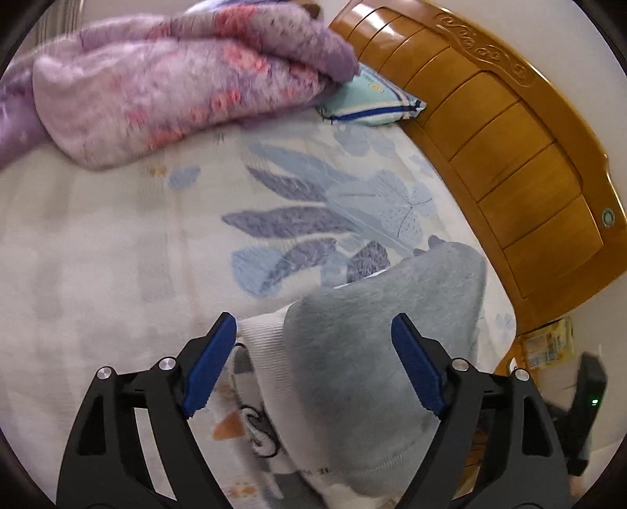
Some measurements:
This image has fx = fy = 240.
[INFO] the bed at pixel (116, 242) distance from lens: 11.8 inches
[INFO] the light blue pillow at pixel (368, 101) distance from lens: 26.9 inches
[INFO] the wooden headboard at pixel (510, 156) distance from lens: 20.4 inches
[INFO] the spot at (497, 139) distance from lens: 21.2 inches
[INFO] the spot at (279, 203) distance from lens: 17.9 inches
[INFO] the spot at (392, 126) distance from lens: 31.1 inches
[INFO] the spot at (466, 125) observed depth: 24.1 inches
